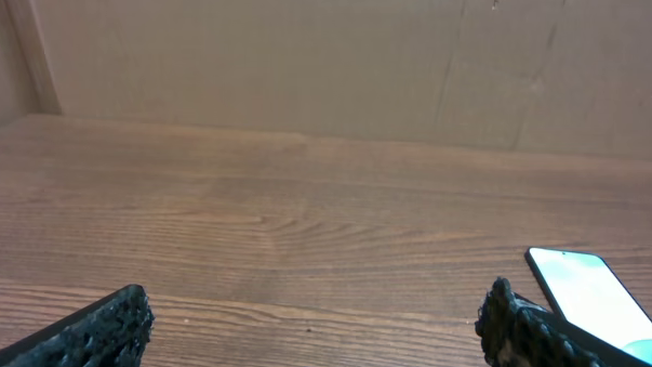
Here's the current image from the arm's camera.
Could you estimate how far the point at 535,291 is from the camera (m)? -> 0.334
Depth of the point at 450,197 from the viewer (m)? -> 0.470
Is the gap between the camera and the point at 241,179 smaller than 0.2 meters? -> No
closer to camera: the point at 531,352 or the point at 63,39? -> point at 531,352
